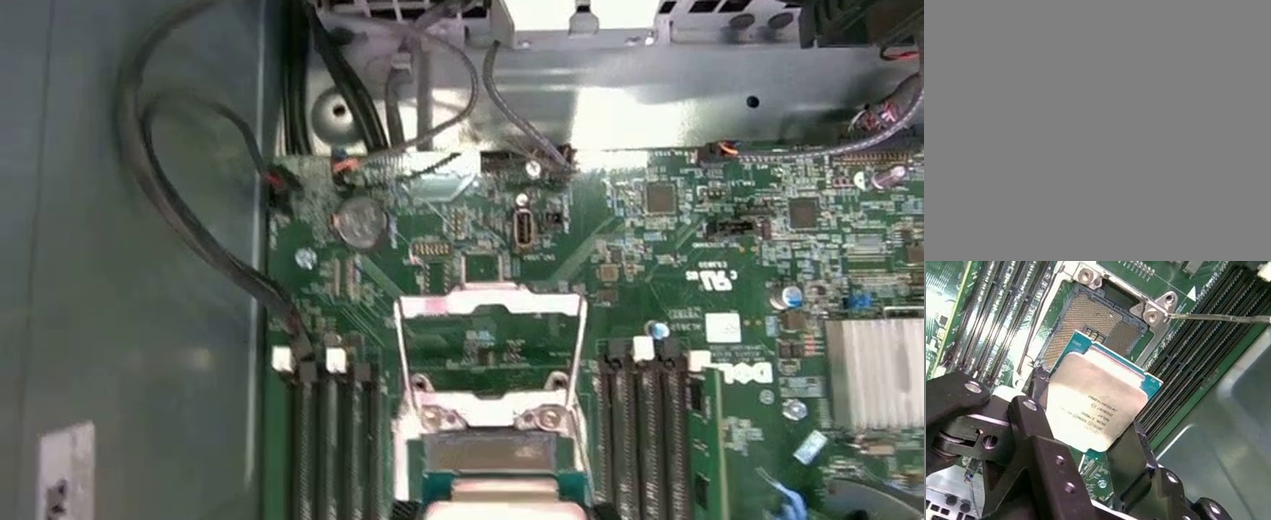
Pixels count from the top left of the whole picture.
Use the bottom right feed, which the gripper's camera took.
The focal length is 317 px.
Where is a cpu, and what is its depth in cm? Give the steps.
Position in the image: (1101, 395)
Edge pixels: (1051, 374), (1131, 423)
Span in the image = √((1131 - 1051)² + (423 - 374)²) = 94 px
Physical span ≈ 4.3 cm
Depth = focal length · physical span / span in the image = 317 · 4.3 / 94 = 14.5 cm
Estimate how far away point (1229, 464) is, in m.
0.18
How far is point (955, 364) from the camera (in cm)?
20.9
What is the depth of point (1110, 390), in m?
0.14
